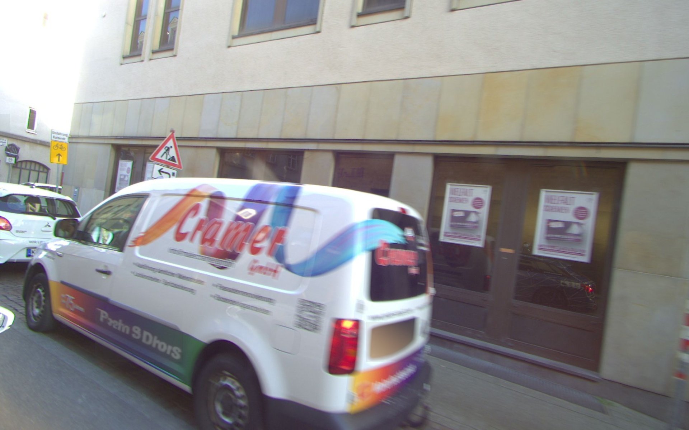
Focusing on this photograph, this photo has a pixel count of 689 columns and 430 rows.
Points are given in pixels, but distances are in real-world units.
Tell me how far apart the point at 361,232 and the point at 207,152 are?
6771 millimetres

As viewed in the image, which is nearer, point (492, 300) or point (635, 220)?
point (635, 220)

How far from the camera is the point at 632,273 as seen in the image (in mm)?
4188

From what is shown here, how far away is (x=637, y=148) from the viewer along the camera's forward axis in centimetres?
422

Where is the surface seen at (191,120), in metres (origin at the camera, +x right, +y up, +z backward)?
(-3.58, 2.32, -8.21)

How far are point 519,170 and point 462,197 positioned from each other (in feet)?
2.77

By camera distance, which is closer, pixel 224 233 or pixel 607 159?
pixel 224 233

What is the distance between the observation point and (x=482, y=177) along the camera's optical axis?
5164 mm

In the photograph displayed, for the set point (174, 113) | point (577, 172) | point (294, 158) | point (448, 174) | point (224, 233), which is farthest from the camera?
point (174, 113)

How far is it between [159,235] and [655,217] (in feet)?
17.3

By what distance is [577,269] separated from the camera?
4.56 metres

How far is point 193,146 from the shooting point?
8096 millimetres

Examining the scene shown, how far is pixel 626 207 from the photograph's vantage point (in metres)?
4.28

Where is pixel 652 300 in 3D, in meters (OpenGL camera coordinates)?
(3.52, -0.84, -4.07)

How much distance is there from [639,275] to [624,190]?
1.00 meters

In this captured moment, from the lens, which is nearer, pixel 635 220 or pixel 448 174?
pixel 635 220

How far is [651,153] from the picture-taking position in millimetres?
4142

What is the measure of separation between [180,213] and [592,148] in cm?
477

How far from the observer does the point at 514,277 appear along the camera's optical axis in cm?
488

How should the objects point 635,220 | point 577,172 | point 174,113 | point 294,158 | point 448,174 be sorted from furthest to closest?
point 174,113
point 294,158
point 448,174
point 577,172
point 635,220

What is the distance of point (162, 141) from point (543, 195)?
8.12 m

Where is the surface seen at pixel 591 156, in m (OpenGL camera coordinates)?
(3.07, 0.82, -4.43)

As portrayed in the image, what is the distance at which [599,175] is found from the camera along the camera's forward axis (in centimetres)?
452
